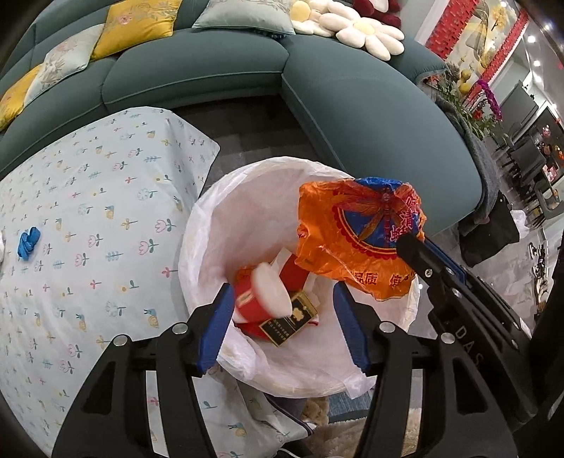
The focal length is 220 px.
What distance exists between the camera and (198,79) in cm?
57.3

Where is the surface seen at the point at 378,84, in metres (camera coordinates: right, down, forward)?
(0.322, -0.490, 0.562)

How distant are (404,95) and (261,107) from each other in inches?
27.49

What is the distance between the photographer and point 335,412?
492 millimetres

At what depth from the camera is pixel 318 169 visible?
248mm

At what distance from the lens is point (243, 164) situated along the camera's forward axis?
818mm

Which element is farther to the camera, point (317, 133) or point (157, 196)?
point (317, 133)

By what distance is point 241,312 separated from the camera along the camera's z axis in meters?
0.303

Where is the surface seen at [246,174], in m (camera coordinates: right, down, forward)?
(-0.038, -0.056, 0.218)

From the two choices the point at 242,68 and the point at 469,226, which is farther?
the point at 469,226

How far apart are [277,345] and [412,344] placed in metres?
0.294

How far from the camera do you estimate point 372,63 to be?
678 millimetres

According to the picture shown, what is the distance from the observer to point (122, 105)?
50.1 centimetres

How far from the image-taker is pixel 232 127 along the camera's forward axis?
899mm

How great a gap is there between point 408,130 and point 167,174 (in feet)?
1.896

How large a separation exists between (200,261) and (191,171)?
263 mm

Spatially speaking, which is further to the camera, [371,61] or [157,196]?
[371,61]

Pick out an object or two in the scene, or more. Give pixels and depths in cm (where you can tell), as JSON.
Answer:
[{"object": "table", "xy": [88, 211]}, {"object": "black-and-gold box", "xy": [289, 320], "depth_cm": 32.8}, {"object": "white-lined trash bin", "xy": [211, 225]}, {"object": "red paper cup", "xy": [246, 299], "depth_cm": 30.5}, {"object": "blue scrap", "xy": [28, 243]}, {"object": "white lid", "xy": [271, 289], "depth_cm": 30.6}]
